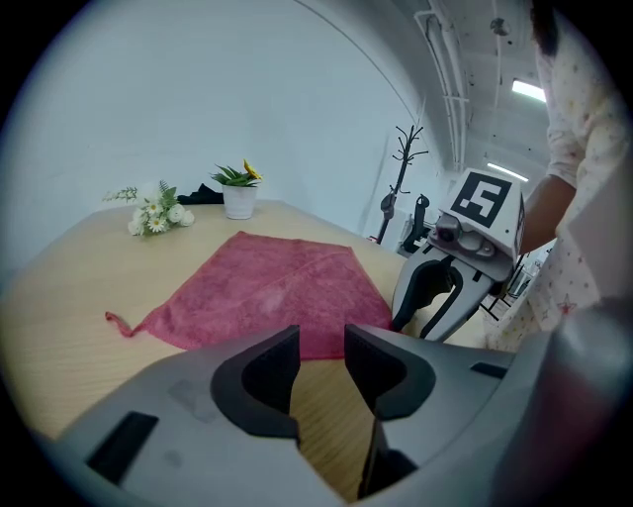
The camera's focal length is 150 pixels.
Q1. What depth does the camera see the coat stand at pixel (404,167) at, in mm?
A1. Approximately 1265 mm.

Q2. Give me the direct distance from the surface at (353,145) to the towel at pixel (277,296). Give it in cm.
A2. About 130.7 cm apart.

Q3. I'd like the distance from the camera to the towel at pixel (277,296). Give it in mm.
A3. 177 mm.

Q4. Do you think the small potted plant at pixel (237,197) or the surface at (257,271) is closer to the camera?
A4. Looks like the surface at (257,271).

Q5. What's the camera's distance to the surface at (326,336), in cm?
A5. 14.0 cm from the camera.

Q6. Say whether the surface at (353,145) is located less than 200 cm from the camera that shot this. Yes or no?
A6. yes

